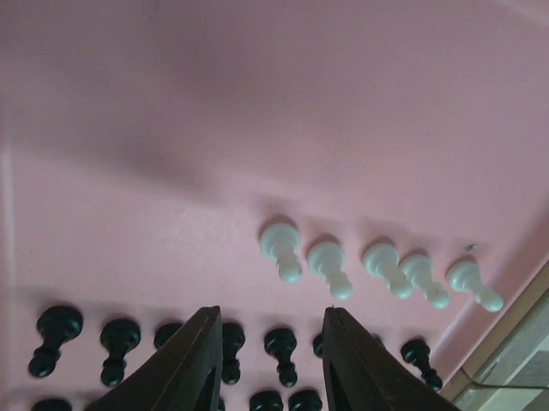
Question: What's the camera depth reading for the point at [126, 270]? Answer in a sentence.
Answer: The point at [126, 270] appears at a camera distance of 12.5 centimeters.

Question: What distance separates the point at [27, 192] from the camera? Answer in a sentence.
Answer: The point at [27, 192] lies at roughly 10.4 centimeters from the camera.

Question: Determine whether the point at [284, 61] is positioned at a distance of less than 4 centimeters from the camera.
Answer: no

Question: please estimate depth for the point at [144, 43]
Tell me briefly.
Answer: The point at [144, 43] is at a depth of 9.1 centimeters.

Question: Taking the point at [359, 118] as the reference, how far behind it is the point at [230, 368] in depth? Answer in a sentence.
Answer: Seen from the camera, the point at [230, 368] lies further off than the point at [359, 118] by about 2.3 centimeters.

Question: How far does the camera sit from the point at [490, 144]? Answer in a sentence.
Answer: The camera is separated from the point at [490, 144] by 12.7 centimeters.

